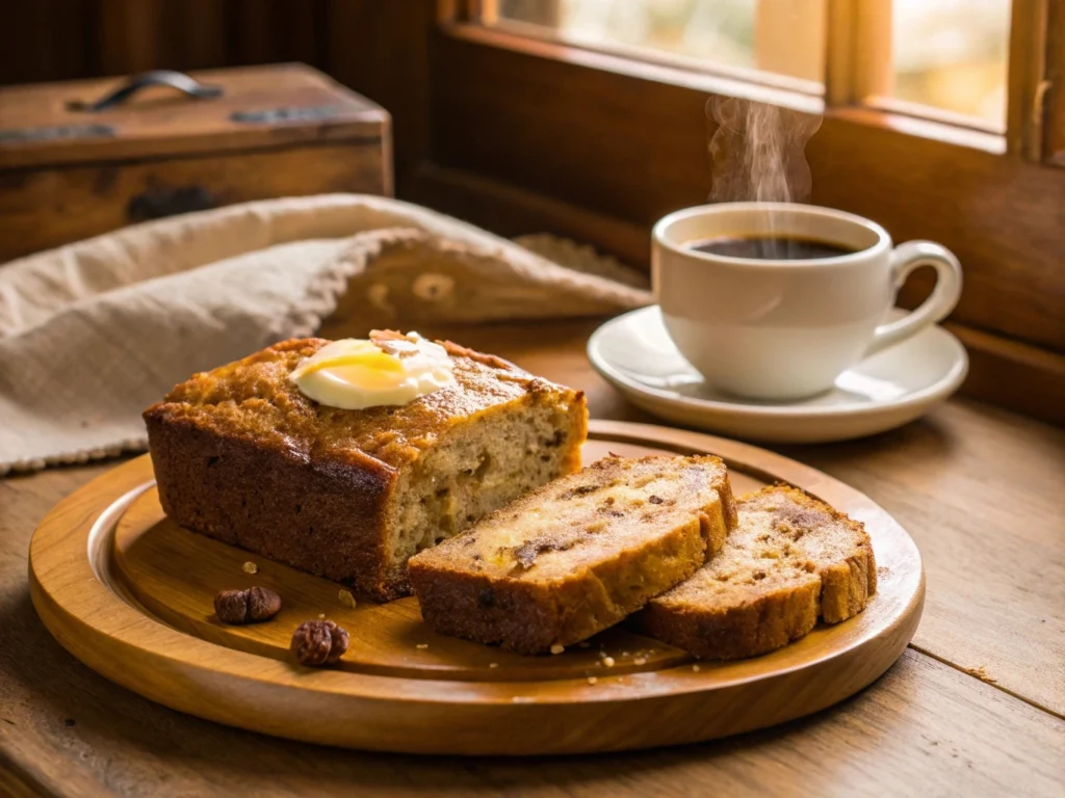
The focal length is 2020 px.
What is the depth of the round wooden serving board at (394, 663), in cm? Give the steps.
Edges: (44, 624), (922, 557)
Real span ~ 23.7 cm
Span in the image = sqrt((922 - 44)**2 + (624 - 557)**2) = 881 px
Depth = focal length * real span / span in the image = 2020 * 23.7 / 881 = 54.3 cm
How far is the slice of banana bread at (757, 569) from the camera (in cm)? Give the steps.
Edges: (832, 506), (698, 659)
Real span ~ 5.6 cm
Span in the image = sqrt((832 - 698)**2 + (659 - 506)**2) = 203 px
Depth = focal length * real span / span in the image = 2020 * 5.6 / 203 = 55.7 cm
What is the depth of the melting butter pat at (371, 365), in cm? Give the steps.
Edges: (288, 378), (452, 362)
Real span ~ 5.1 cm
Span in the image = sqrt((452 - 288)**2 + (378 - 362)**2) = 165 px
Depth = focal length * real span / span in the image = 2020 * 5.1 / 165 = 62.4 cm
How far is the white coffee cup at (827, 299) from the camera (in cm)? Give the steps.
Edges: (651, 288), (961, 288)
Real span ~ 11.1 cm
Span in the image = 961 - 651 = 310 px
Depth = focal length * real span / span in the image = 2020 * 11.1 / 310 = 72.3 cm
